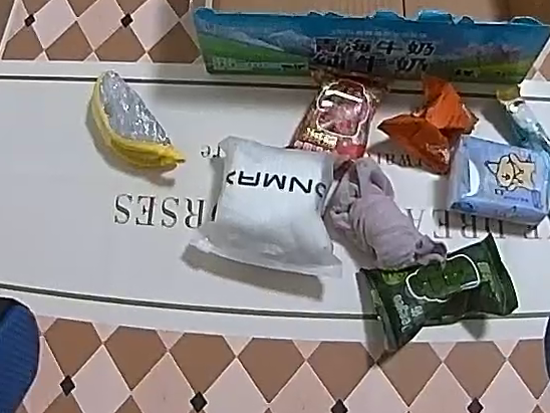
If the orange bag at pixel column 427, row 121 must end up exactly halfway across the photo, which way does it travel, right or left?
left
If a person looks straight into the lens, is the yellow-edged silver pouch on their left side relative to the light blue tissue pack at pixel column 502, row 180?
no
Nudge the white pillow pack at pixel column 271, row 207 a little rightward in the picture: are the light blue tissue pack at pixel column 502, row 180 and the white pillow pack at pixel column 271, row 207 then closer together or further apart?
closer together
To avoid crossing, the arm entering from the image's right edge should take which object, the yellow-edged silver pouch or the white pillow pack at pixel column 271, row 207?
the white pillow pack
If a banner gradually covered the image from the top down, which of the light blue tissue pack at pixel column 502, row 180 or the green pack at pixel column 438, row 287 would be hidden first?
the light blue tissue pack
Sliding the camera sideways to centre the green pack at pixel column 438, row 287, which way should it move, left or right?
right
